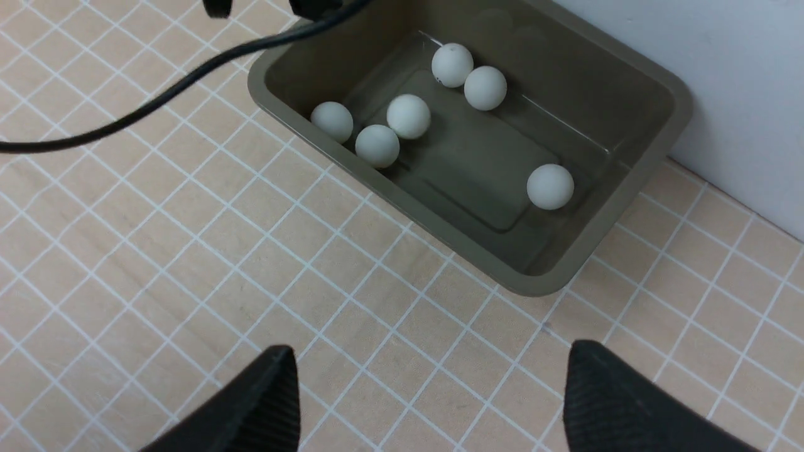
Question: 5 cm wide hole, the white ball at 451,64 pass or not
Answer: yes

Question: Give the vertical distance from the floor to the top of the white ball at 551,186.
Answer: 3.6 cm

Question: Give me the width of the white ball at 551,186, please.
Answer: 3.9 cm

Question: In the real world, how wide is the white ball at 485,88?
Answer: 4.0 cm

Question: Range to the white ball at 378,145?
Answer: 50.5 cm

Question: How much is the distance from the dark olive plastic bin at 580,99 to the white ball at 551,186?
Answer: 9.7 cm

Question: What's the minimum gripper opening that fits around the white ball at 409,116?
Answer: 4.1 cm

